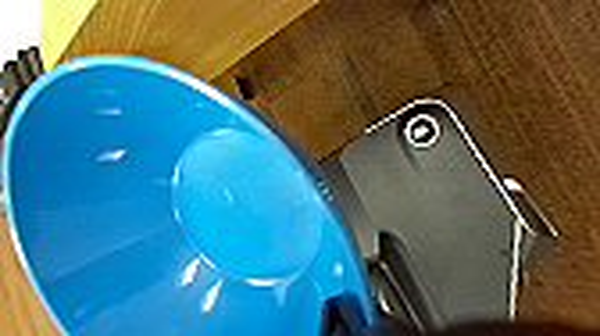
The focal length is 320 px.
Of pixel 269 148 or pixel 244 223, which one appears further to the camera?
pixel 244 223

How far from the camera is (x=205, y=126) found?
166 millimetres

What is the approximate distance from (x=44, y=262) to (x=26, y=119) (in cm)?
6.9

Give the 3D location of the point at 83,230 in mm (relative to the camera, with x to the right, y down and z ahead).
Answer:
(-110, 32, 166)

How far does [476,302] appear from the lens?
0.524 metres

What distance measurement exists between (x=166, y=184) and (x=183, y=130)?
0.131ft

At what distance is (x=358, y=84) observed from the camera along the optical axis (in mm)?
884

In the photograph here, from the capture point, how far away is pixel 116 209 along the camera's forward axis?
17.5 centimetres

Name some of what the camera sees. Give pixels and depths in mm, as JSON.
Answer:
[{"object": "blue bowl", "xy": [169, 223], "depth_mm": 192}]

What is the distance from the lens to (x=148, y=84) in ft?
0.441

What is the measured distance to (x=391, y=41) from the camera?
819mm

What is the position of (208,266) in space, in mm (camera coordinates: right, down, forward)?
(-54, 59, 195)

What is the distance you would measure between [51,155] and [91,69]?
0.057m

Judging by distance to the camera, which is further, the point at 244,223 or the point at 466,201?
the point at 466,201

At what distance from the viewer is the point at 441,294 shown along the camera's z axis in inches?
21.84

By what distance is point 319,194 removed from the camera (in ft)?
0.352

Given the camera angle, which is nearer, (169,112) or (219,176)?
(169,112)

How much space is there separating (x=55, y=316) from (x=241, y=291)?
0.293 feet
